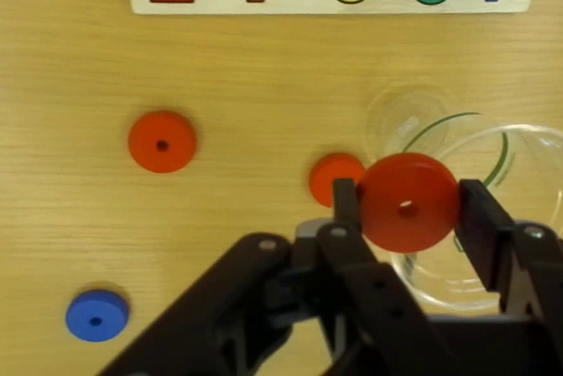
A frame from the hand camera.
1. Move the orange disc at (162,134), not the camera: which way, horizontally, gets it centred in the image?
Right
2. Which lateral direction should the blue disc at (99,309) be displaced in so that it is horizontally centred in the frame, the camera remaining stationary?
Right
3. Looking at the gripper camera image, is the orange disc at (162,134) narrower than 9 centimetres? Reply YES or NO.
YES
4. Picture-wise, does getting the orange disc at (162,134) to the blue disc at (99,309) require moving it down or up?
Down
